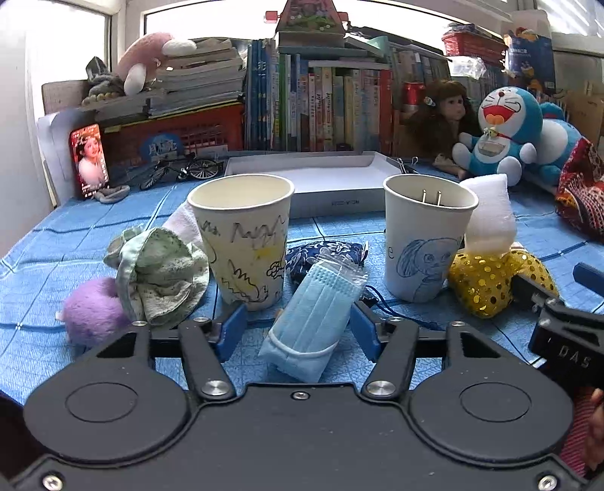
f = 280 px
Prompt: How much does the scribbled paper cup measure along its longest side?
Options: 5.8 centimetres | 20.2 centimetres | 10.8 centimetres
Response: 10.8 centimetres

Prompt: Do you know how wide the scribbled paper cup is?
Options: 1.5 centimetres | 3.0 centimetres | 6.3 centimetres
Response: 6.3 centimetres

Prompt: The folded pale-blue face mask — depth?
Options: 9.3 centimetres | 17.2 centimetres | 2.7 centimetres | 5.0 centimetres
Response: 17.2 centimetres

